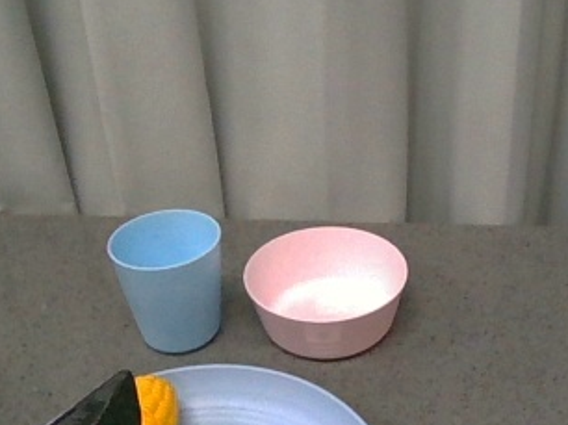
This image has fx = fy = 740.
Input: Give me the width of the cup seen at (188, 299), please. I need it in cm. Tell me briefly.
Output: The physical width of the cup seen at (188, 299) comes out to 7 cm.
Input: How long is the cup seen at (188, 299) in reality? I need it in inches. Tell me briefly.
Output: In real life, the cup seen at (188, 299) is about 4 in long.
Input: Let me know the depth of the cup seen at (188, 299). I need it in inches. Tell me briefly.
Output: Relative to the camera, the cup seen at (188, 299) sits at a depth of 20 in.
